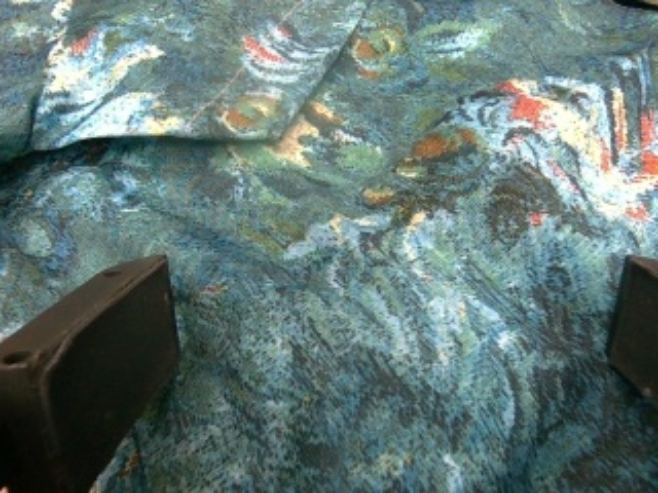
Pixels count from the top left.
**Question:** Which is further into the scene, the spot at (404, 459) or the spot at (253, 212)?
**Answer:** Of the spot at (404, 459) and the spot at (253, 212), the camera is farther from the spot at (253, 212).

**Question:** I'd like the distance from the camera to the spot at (346, 426).
**Answer:** The spot at (346, 426) appears at a camera distance of 3.4 inches.

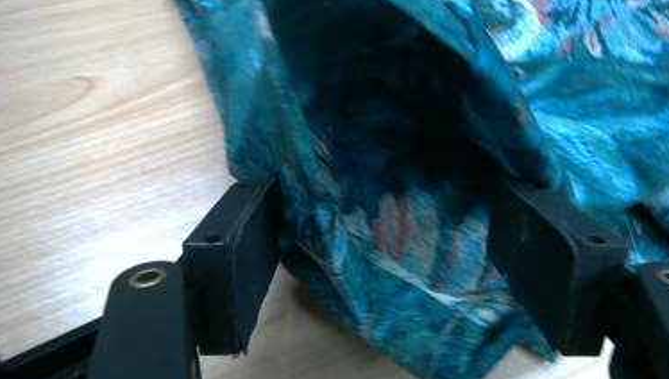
**Question:** Which is further into the scene, the spot at (424, 292) or the spot at (18, 49)?
**Answer:** Of the spot at (424, 292) and the spot at (18, 49), the camera is farther from the spot at (18, 49).

**Question:** I'd like the distance from the camera to the spot at (108, 15).
**Answer:** The spot at (108, 15) appears at a camera distance of 6.6 inches.

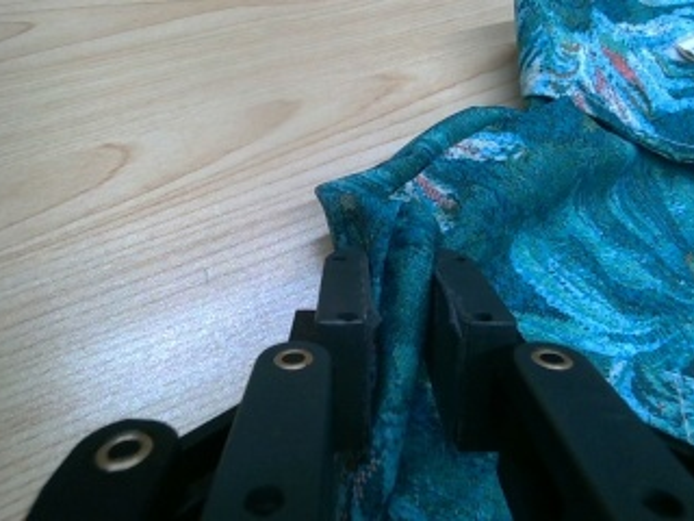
**Question:** Which is further into the scene, the spot at (120, 105) or the spot at (443, 341)?
**Answer:** Of the spot at (120, 105) and the spot at (443, 341), the camera is farther from the spot at (120, 105).

**Question:** I'd like the distance from the camera to the spot at (139, 72).
**Answer:** The spot at (139, 72) appears at a camera distance of 5.7 inches.

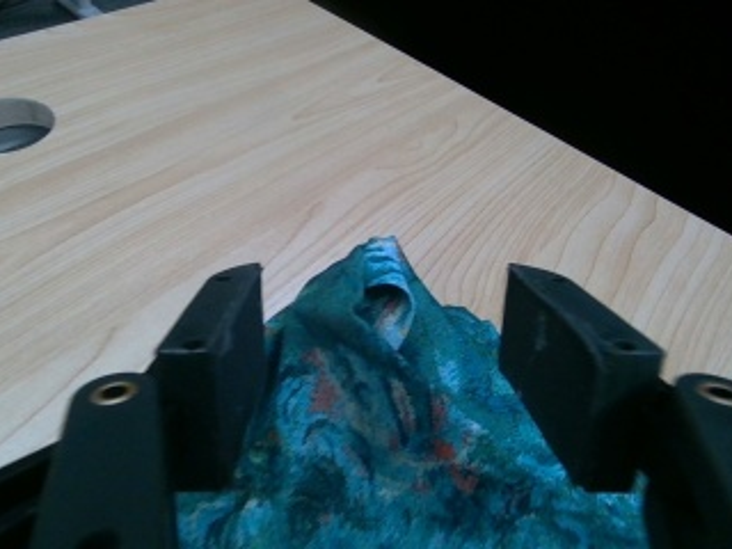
**Question:** Which is further into the scene, the spot at (723, 417) or the spot at (433, 385)?
**Answer:** Of the spot at (723, 417) and the spot at (433, 385), the camera is farther from the spot at (433, 385).

**Question:** I'd like the distance from the camera to the spot at (390, 289).
**Answer:** The spot at (390, 289) appears at a camera distance of 5.7 inches.

